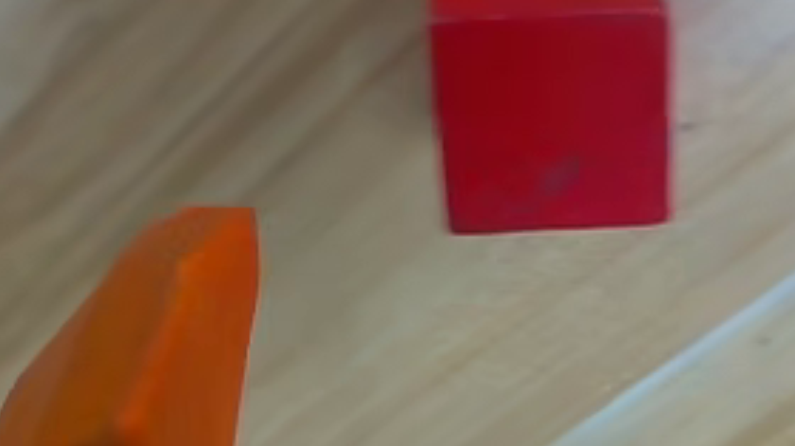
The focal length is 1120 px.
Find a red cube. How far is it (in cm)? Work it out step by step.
Position in the image: (552, 86)
Edge pixels: (433, 93), (671, 83)
Size in pixels = sqrt((671 - 433)^2 + (93 - 83)^2) = 238 px
Actual size ≈ 3.9 cm
Depth = focal length * actual size / size in pixels = 1120 * 3.9 / 238 = 18.4 cm
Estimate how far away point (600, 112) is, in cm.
18.5
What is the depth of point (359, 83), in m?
0.227
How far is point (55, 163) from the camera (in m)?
0.235
